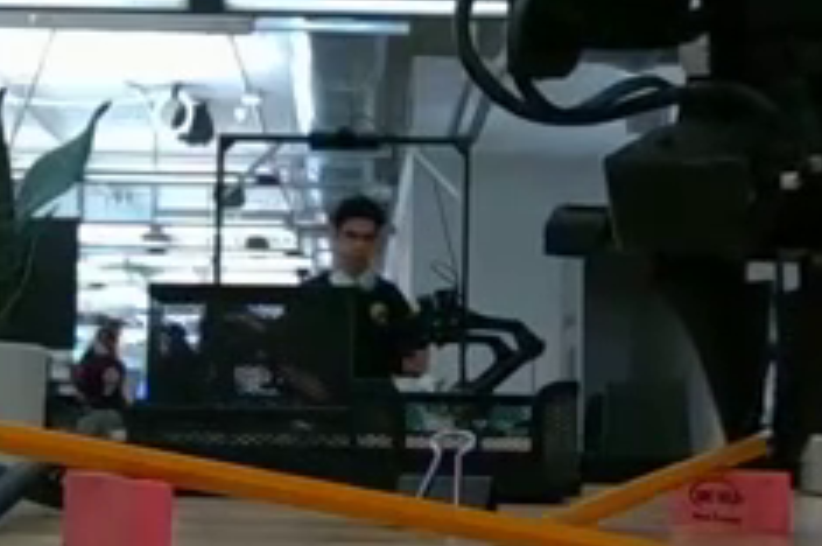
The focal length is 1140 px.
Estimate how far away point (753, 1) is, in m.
0.40
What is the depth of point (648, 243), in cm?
38.1
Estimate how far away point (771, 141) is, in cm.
35.1
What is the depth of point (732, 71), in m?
0.41
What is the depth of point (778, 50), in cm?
39.6
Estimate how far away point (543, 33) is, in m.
0.42
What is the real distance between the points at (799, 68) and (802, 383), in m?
0.11
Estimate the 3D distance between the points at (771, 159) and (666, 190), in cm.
3.3
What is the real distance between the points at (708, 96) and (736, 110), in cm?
1.2
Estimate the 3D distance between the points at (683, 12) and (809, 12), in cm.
4.4
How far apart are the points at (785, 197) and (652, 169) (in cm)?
4.2
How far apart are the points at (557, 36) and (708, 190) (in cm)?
9.5
